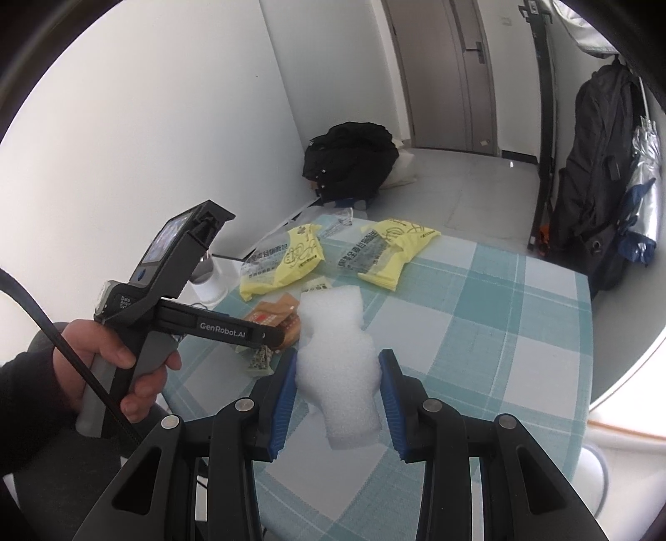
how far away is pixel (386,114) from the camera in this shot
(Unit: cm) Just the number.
183.8
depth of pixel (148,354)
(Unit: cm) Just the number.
14.6
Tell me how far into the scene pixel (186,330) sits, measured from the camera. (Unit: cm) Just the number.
15.1
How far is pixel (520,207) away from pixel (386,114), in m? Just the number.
1.432
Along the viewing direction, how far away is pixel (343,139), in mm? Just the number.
1041
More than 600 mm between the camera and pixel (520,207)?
yes
